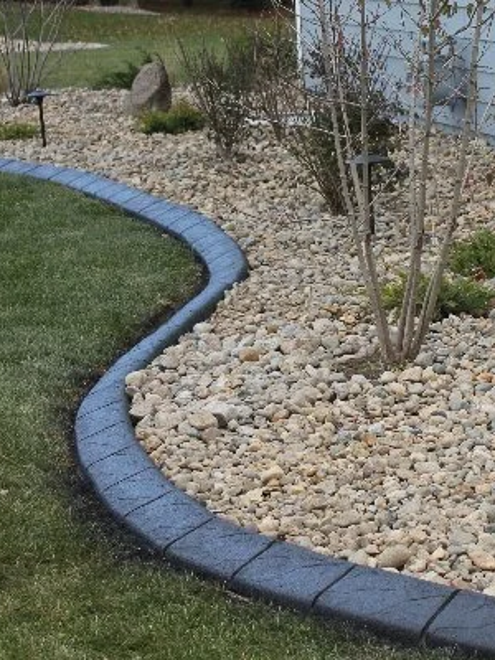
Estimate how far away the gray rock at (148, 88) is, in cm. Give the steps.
Edges: (150, 62), (149, 112)
Physical size ≈ 31.3 cm
Size in pixels = √((150 - 149)² + (112 - 62)²) = 50 px
Focal length ≈ 1830 px
Distance from the camera = focal length × physical size / size in pixels = 1830 × 31.3 / 50 = 1145.6 cm
